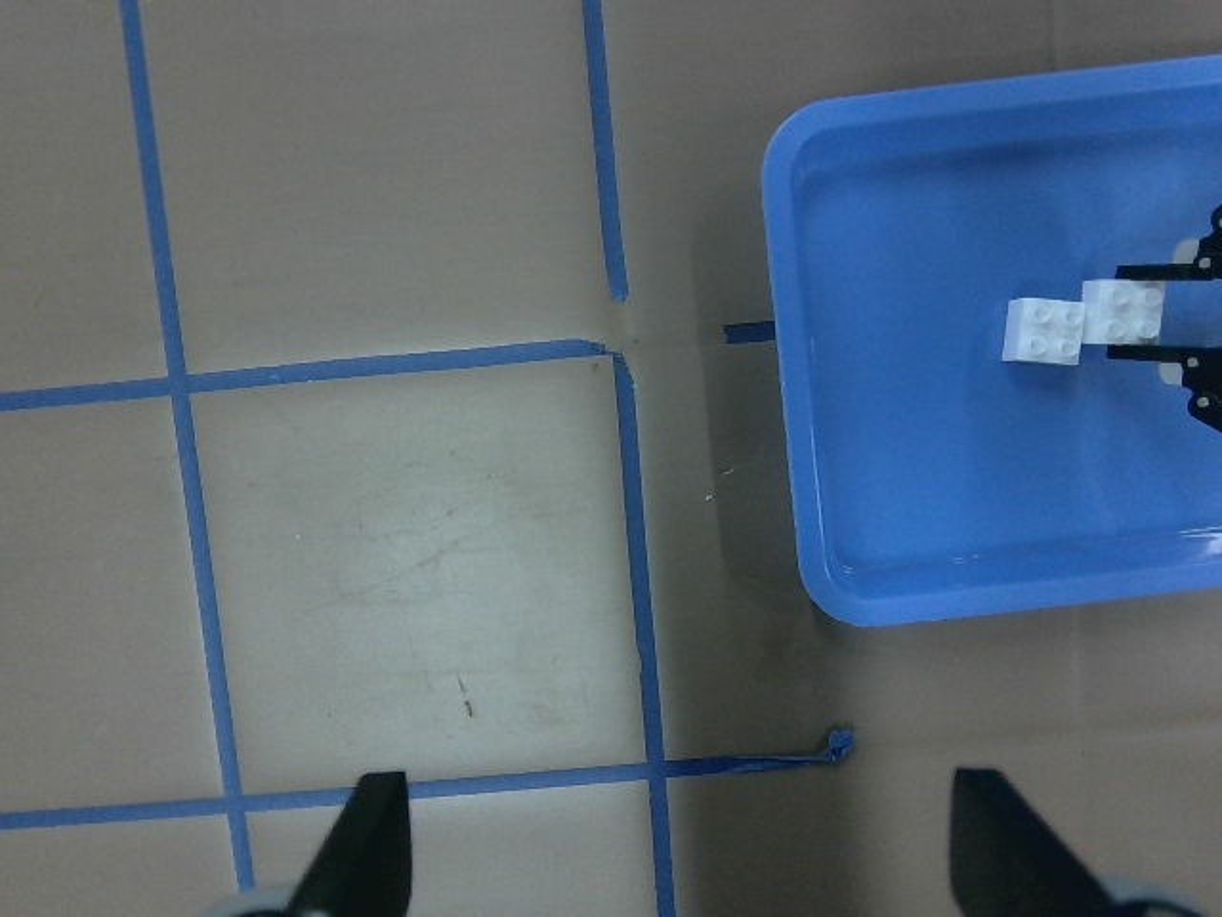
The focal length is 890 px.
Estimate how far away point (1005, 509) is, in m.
0.484
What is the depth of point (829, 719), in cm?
49.6
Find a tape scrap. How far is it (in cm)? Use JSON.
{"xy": [835, 742], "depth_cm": 49.6}
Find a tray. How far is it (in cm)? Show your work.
Location: (993, 593)
Opposite edges: (987, 83), (1039, 608)
Size in the image = sqrt((1039 - 987)^2 + (608 - 83)^2) = 528 px
Real size: about 26.1 cm
Distance = focal length * real size / size in the image = 890 * 26.1 / 528 = 44.0 cm
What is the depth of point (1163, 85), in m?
0.427
